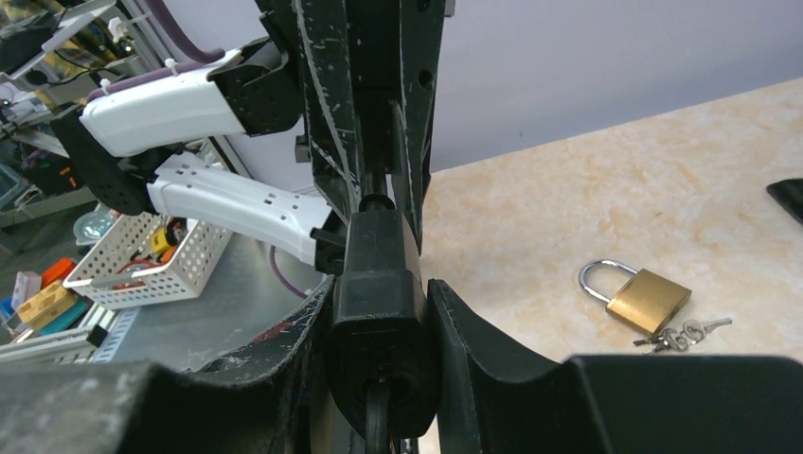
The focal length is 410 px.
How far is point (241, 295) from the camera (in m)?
0.62
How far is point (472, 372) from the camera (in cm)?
7.3
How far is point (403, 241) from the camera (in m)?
0.12
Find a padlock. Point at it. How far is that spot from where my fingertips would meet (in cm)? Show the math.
Where the fingertips would meet: at (390, 286), depth ≈ 14.9 cm
Padlock: at (651, 298), depth ≈ 40.6 cm
Forward = object depth - fingertip depth = 40.6 - 14.9 = 25.7 cm
Right of the fingertips ≈ 25.3 cm
Down from the fingertips ≈ 4.8 cm
Straight-line distance = √(forward² + right² + down²) = √(25.7² + 25.3² + 4.8²) = 36.4 cm
